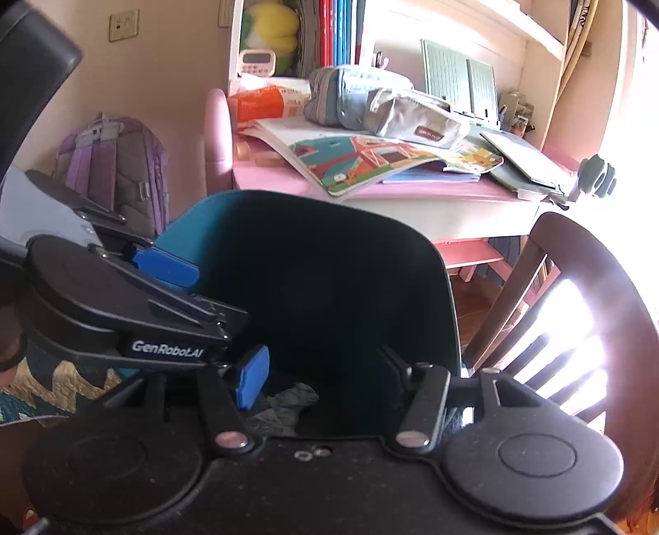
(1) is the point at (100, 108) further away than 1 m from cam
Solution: no
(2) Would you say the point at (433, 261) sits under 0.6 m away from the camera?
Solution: yes
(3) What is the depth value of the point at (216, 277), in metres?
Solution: roughly 0.31 m
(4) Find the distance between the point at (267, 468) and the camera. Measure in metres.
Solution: roughly 0.05 m
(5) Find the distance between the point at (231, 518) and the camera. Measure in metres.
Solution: roughly 0.04 m
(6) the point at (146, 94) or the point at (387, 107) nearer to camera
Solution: the point at (387, 107)
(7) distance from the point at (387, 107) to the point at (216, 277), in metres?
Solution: roughly 0.32 m
